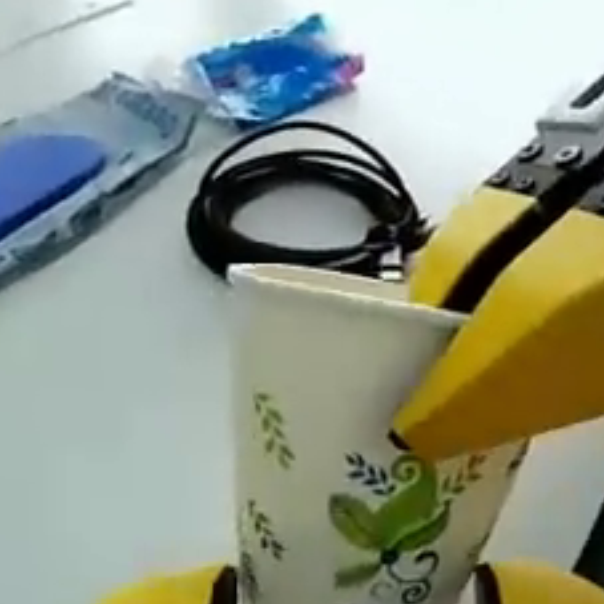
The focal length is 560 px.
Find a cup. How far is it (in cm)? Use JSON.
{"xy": [360, 533], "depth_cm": 9.9}
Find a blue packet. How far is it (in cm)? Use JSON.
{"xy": [272, 75], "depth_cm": 35.6}
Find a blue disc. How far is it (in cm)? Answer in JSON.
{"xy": [30, 174], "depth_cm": 25.7}
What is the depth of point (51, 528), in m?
0.155
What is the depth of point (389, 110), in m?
0.354
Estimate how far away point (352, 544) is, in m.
0.100
